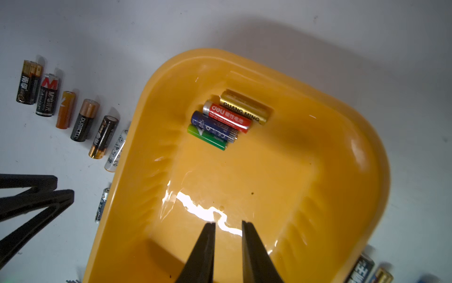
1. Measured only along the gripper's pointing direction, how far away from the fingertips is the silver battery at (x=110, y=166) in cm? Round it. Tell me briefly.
I'd say 9 centimeters.
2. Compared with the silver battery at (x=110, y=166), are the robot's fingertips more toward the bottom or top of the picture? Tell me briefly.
The robot's fingertips are nearer the bottom of the picture than the silver battery at (x=110, y=166).
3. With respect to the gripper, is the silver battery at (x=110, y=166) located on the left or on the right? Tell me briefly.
The silver battery at (x=110, y=166)? left.
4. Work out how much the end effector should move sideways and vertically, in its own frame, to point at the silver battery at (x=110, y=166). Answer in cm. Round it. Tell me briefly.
Move 14 centimeters to the left and 2 centimeters down.
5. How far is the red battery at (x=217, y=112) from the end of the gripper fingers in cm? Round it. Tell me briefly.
9 centimeters from the fingertips.
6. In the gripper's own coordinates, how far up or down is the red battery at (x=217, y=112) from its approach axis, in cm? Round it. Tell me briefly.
It's 4 centimeters up.
